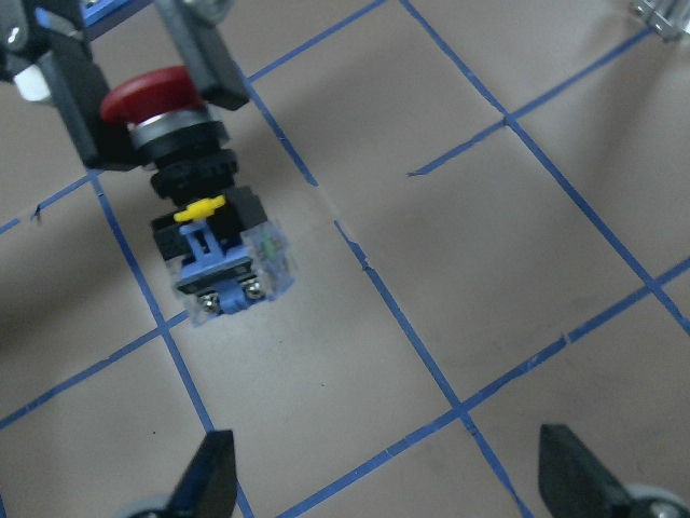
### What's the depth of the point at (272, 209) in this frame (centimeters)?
60.2 cm

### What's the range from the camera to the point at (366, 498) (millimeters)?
494 mm

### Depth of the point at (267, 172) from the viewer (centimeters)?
61.8 cm

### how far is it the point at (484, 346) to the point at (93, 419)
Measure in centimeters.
43.7 cm

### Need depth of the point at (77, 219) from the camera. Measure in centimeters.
64.0 cm

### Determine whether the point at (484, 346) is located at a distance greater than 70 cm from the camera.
nope

